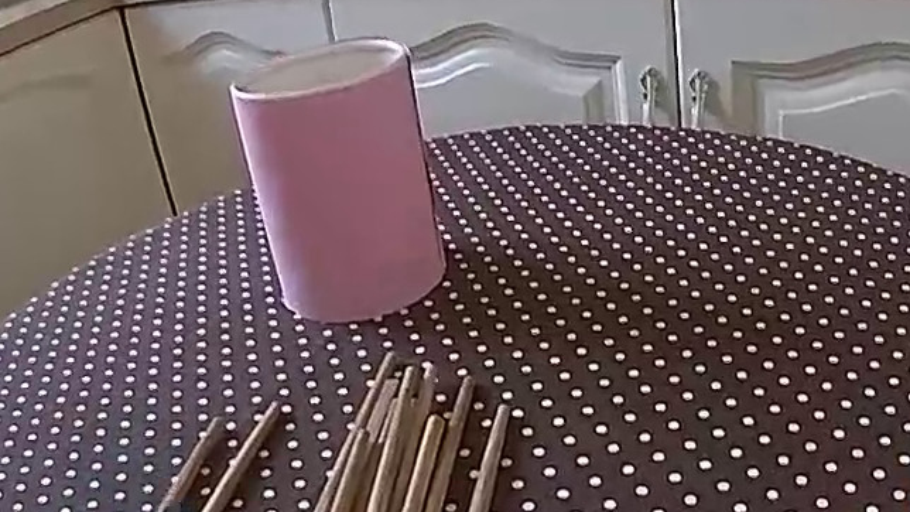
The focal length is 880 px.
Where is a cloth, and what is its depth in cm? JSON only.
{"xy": [779, 384], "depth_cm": 32.0}
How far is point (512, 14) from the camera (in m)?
0.827
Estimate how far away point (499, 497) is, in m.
0.283
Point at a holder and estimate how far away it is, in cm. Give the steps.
Pixel: (341, 185)
Endpoints: (256, 201), (427, 167)
Apparent size = √((427 - 256)² + (201 - 167)²) = 174 px
Real size ≈ 7.7 cm
Depth = focal length × real size / apparent size = 880 × 7.7 / 174 = 38.9 cm
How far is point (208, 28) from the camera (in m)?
1.026
